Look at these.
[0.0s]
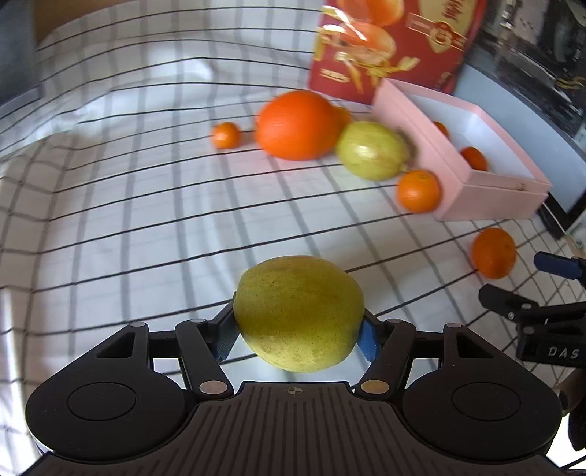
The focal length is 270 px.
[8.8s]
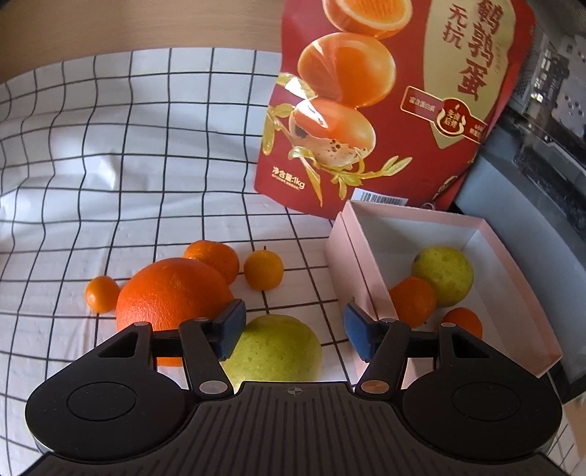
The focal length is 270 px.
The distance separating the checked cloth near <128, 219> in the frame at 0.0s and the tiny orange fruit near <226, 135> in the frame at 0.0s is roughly 12.5 cm.
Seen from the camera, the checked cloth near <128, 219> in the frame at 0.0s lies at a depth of 20.2 cm.
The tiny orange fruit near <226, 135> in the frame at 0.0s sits 25.4 cm from the camera.
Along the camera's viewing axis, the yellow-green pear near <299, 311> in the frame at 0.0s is 10.6 cm out.
